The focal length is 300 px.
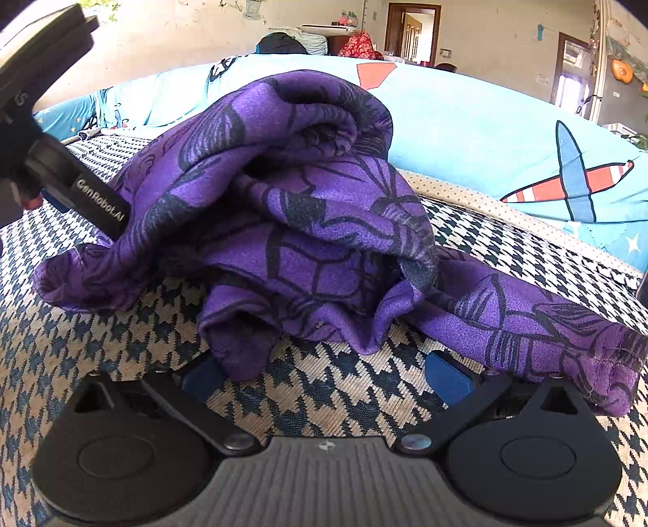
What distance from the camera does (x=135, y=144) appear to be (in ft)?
1.77

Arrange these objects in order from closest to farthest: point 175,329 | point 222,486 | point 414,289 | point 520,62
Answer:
point 222,486 < point 414,289 < point 175,329 < point 520,62

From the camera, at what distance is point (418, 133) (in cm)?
35.0

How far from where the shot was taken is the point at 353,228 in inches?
4.00

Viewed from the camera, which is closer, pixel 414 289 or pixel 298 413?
pixel 414 289

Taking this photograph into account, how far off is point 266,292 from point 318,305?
25mm

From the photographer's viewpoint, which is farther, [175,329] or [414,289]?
[175,329]

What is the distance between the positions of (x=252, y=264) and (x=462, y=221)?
251 millimetres

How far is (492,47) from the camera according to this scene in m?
2.58

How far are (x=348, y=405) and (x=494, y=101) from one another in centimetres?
38.4

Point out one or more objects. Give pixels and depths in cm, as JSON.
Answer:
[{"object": "houndstooth cover", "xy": [324, 389], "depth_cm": 14.0}, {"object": "purple floral garment", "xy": [308, 227], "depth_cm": 10.5}, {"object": "aeroplane", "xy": [575, 178], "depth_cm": 26.0}, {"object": "light blue sheet", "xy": [486, 134], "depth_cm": 30.7}]

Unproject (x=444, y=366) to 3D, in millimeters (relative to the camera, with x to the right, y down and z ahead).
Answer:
(49, 35, 114)

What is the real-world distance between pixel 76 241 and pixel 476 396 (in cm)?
35.8

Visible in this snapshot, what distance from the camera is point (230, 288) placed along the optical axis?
0.12m

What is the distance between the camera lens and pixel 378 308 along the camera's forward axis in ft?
0.44

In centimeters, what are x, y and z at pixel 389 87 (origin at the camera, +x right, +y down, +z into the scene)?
(8.6, -26.8, 34.8)

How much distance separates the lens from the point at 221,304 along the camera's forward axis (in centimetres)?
11.6

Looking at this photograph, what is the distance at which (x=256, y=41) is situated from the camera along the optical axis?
5.794ft
